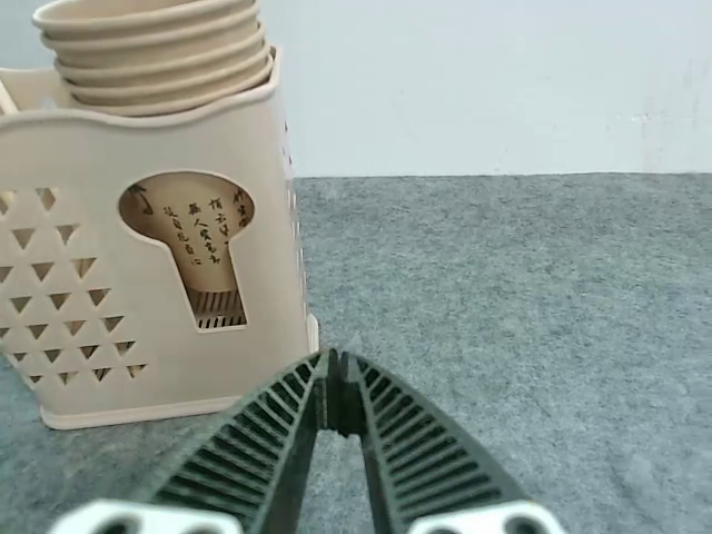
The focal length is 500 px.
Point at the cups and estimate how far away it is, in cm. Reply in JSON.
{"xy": [156, 50], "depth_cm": 15.0}
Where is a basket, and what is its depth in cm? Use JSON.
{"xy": [167, 256], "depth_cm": 19.7}
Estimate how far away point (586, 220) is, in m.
0.391
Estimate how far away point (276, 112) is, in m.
0.175
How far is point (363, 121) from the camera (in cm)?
43.7
